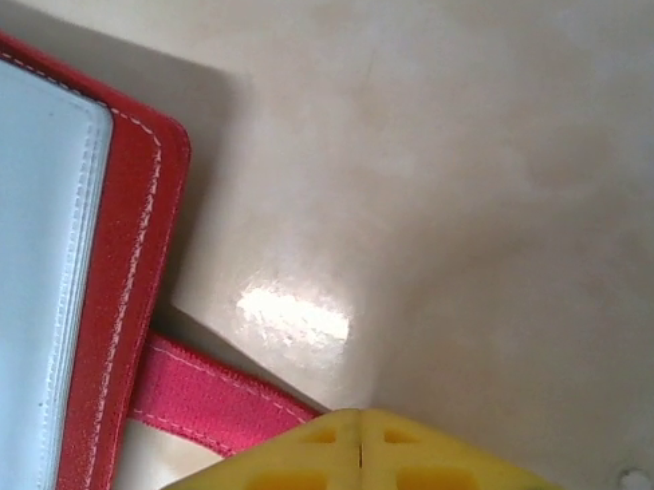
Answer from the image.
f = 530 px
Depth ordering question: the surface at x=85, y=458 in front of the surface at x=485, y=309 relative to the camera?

no

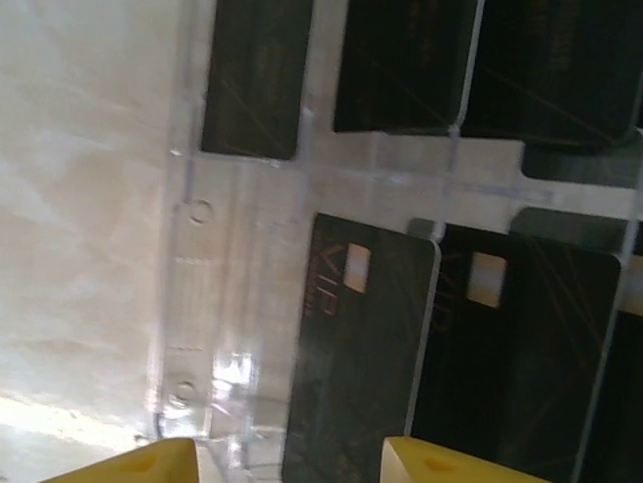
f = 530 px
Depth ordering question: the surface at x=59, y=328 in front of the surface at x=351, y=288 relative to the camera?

no

